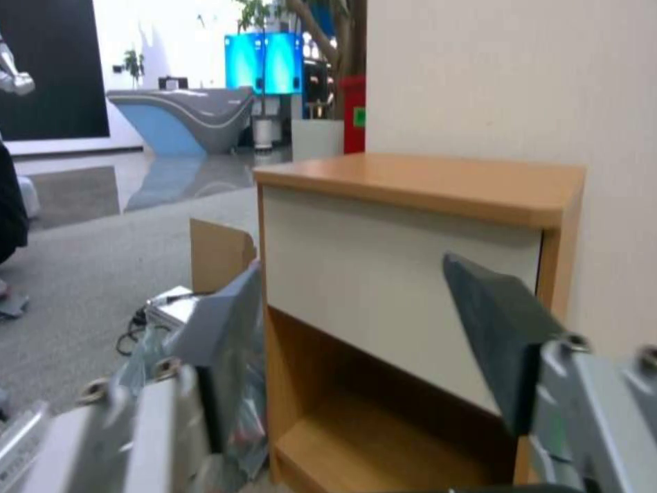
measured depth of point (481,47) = 59 cm
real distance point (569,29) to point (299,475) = 69 cm
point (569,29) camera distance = 51 cm
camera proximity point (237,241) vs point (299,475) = Point (299,475)
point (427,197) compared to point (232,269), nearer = Point (427,197)
